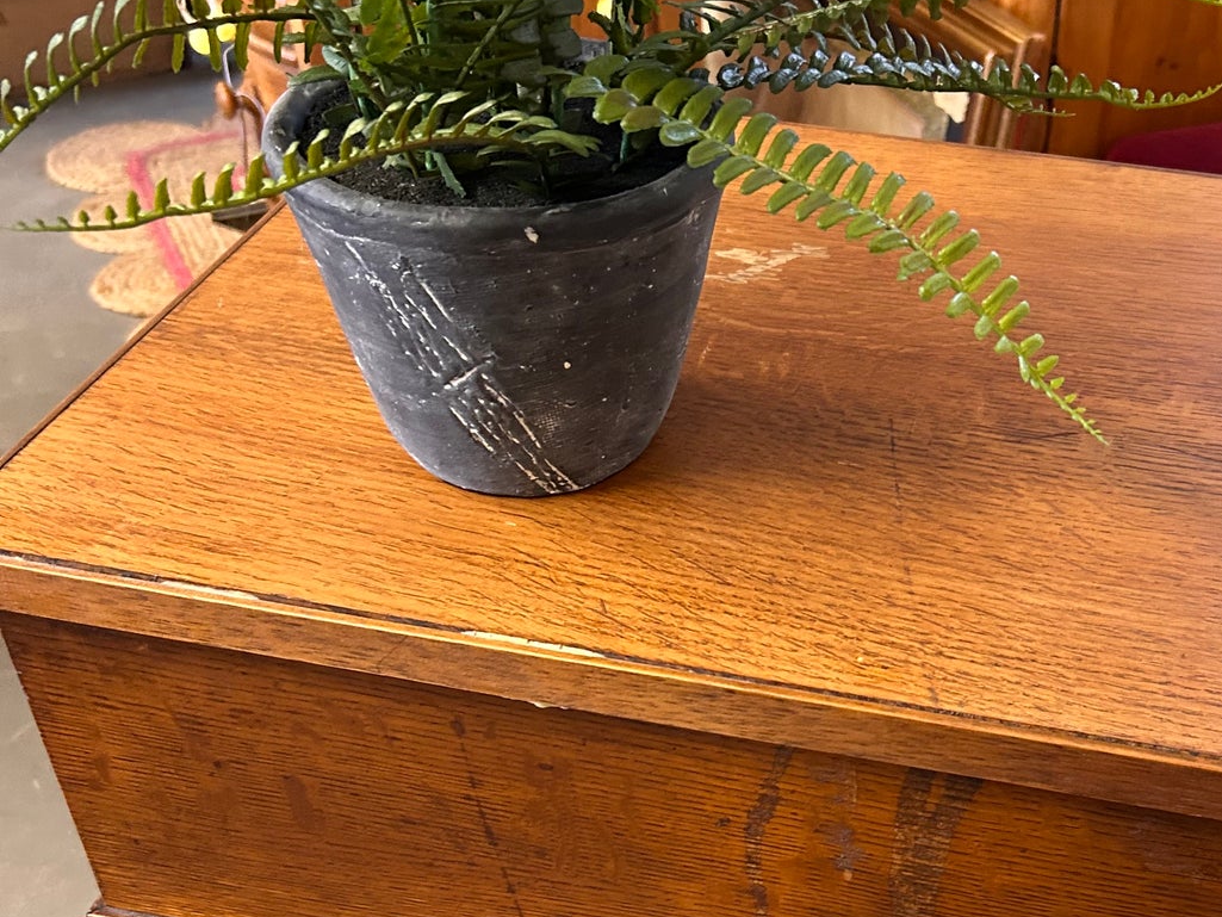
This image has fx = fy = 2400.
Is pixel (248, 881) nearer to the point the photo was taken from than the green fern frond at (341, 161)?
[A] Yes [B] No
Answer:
[B] No
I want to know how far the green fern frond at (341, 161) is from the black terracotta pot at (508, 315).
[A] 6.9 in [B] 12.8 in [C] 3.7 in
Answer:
[C] 3.7 in
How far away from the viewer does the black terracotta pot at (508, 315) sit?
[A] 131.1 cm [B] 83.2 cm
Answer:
[B] 83.2 cm
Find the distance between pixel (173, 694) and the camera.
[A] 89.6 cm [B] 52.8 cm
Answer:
[A] 89.6 cm
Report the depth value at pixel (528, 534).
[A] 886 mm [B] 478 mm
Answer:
[A] 886 mm
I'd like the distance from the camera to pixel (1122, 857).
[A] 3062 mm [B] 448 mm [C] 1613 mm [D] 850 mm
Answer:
[D] 850 mm
